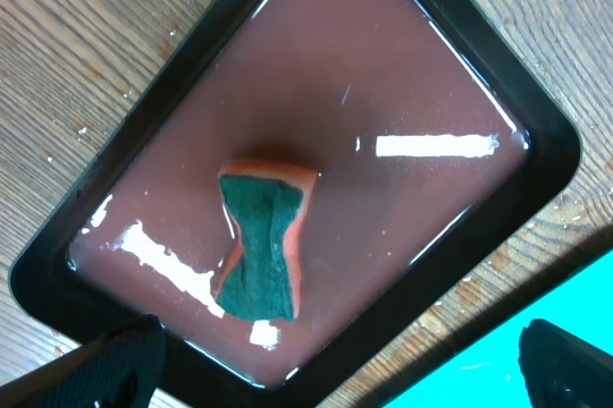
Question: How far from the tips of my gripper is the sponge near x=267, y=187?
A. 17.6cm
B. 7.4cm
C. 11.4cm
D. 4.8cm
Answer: C

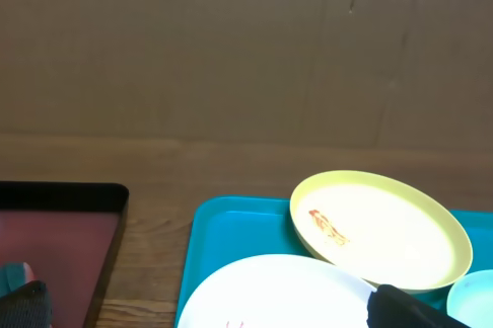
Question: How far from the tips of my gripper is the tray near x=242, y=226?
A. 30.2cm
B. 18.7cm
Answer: A

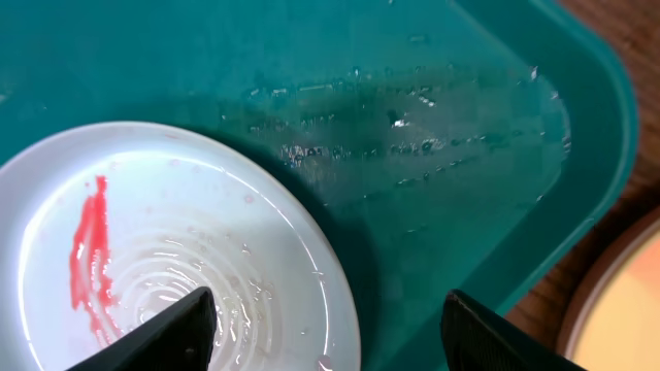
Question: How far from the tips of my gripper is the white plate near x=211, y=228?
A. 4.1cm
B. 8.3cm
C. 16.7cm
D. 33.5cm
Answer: B

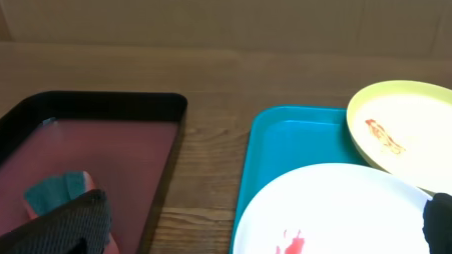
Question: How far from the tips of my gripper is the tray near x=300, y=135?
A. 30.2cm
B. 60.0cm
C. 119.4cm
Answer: A

